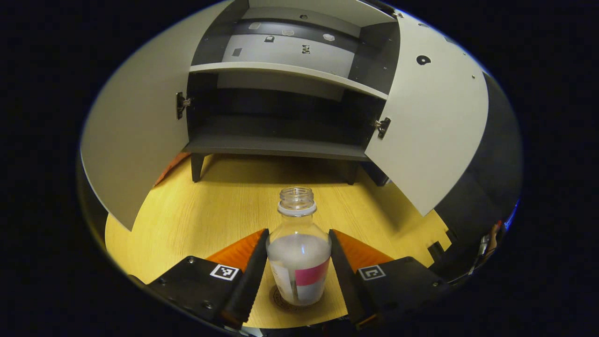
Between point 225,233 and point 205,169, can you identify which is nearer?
point 225,233

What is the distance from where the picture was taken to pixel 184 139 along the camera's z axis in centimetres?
22.3

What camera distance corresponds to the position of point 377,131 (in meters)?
0.309

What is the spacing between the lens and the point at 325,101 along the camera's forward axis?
48.4 centimetres

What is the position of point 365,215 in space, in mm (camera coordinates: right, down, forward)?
(165, 126, 331)

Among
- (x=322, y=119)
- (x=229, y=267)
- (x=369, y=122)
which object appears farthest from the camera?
(x=322, y=119)

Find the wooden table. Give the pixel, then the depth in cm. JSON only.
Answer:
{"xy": [220, 210], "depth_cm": 27.7}

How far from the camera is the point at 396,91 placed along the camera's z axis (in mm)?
241

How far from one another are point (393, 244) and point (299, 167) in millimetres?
356

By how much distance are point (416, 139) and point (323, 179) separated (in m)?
0.275

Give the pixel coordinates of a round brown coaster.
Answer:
(280, 299)

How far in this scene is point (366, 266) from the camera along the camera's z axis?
74mm

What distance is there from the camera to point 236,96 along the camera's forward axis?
1.349ft

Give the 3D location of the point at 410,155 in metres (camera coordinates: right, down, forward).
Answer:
(0.213, -0.033, 0.228)

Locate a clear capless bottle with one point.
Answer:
(299, 262)

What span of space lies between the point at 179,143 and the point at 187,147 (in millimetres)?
33

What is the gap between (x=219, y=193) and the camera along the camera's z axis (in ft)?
1.023

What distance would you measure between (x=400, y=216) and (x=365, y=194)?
0.437 feet

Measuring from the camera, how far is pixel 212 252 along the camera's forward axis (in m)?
0.197

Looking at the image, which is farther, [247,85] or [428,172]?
[247,85]
